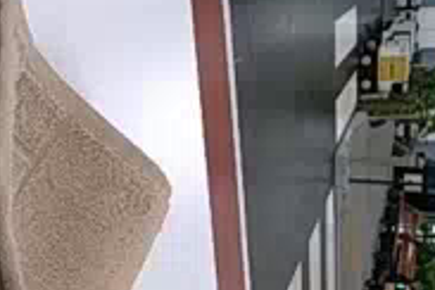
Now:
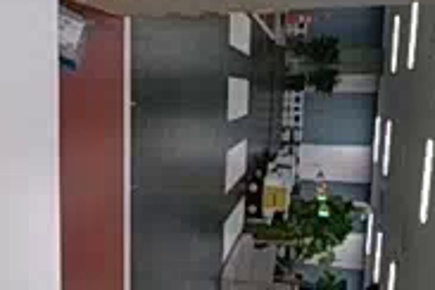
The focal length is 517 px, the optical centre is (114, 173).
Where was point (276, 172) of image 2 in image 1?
[393, 40]
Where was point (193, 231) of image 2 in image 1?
[301, 113]
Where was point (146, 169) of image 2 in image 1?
[248, 45]
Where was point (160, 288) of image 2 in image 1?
[272, 170]
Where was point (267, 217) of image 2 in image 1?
[383, 91]
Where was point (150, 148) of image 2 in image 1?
[251, 22]
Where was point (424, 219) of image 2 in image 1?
out of view
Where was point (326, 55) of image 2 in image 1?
out of view
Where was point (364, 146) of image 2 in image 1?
out of view
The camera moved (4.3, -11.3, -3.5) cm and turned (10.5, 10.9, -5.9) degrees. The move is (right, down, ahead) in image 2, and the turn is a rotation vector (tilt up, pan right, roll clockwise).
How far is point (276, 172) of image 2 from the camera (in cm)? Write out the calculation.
Same point in image 1: (393, 40)
Lens distortion: small
Without the rotation = (393, 40) rotated by (-10.5, -10.9, 5.9) degrees = (278, 165)
Shift in y = 165 - 172 = -7 px, too small to triangulate
Estimated depth: about 896.7 cm
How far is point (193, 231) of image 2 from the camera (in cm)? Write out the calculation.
Same point in image 1: (301, 113)
Lens distortion: small
Without the rotation = (301, 113) rotated by (-10.5, -10.9, 5.9) degrees = (196, 222)
Shift in y = 222 - 231 = -9 px, too small to triangulate
Estimated depth: about 505.2 cm
